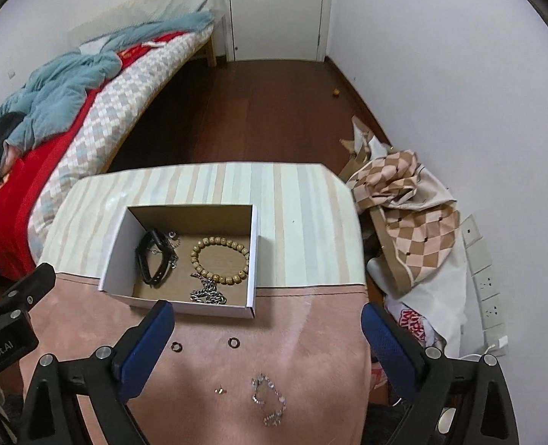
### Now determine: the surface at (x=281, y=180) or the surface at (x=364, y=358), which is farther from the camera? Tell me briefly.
The surface at (x=281, y=180) is the farther one.

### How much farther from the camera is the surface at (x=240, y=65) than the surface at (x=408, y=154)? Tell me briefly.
Close to 44.3 inches.

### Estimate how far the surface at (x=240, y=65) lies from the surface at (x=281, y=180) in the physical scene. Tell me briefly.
About 76.9 inches, straight-line.

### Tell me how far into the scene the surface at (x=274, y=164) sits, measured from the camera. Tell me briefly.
I'd say 15.8 inches.

